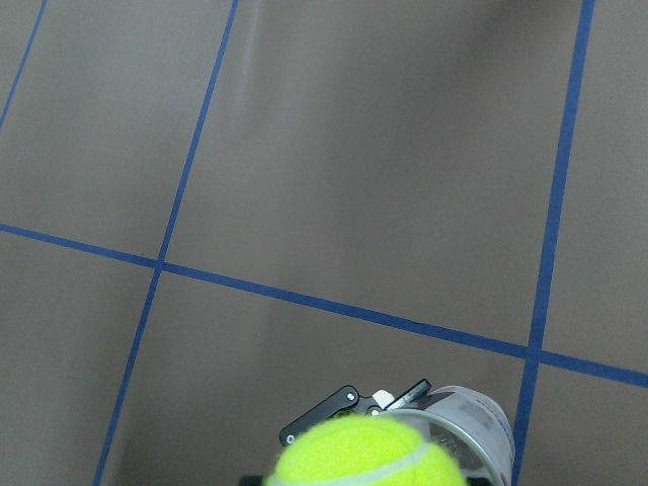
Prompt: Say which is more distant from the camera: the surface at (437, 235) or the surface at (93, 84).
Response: The surface at (93, 84)

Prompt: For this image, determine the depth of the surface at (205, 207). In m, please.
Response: 0.53 metres

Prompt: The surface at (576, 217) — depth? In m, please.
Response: 0.38 metres

